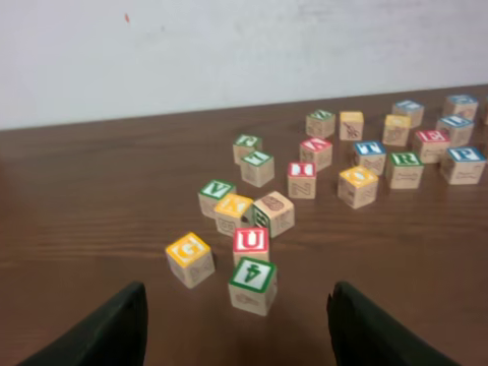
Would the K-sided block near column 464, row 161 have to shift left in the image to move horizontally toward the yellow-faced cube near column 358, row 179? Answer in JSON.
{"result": "yes"}
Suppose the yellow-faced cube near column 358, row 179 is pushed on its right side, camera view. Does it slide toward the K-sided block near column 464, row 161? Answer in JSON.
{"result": "no"}
